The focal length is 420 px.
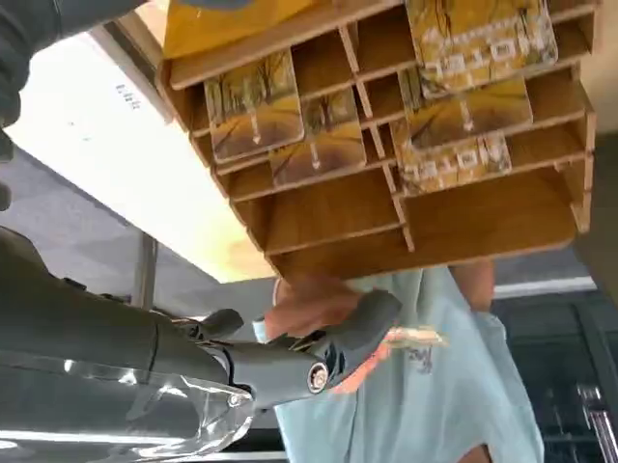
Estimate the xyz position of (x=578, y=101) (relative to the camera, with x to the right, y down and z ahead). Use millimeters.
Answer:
(131, -63, 208)

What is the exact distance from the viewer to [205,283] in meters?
2.771

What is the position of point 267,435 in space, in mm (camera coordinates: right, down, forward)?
(-100, 495, 1000)

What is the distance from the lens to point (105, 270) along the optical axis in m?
2.494

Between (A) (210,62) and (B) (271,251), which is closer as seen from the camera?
(A) (210,62)

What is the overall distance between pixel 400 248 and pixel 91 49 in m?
0.236

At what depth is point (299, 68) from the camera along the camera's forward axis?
23.0cm

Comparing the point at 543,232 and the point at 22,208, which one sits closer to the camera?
the point at 543,232

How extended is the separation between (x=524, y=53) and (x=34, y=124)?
322mm

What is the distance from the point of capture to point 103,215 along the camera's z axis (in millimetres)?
1921

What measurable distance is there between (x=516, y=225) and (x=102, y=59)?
0.282 m

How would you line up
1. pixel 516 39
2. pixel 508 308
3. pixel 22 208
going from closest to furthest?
1. pixel 516 39
2. pixel 22 208
3. pixel 508 308

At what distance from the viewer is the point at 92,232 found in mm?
2058

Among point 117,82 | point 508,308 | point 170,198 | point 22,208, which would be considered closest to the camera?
point 117,82

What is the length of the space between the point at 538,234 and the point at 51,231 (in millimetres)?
2270

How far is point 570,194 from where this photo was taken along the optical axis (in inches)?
10.51

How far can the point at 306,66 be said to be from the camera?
23.0 centimetres

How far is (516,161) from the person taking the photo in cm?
23.0

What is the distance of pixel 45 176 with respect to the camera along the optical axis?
1.629 metres

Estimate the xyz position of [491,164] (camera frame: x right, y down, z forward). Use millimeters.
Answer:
(95, -35, 223)

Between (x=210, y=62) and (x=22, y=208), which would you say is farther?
(x=22, y=208)

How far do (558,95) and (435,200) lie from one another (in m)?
0.108

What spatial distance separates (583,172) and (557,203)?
3.8cm
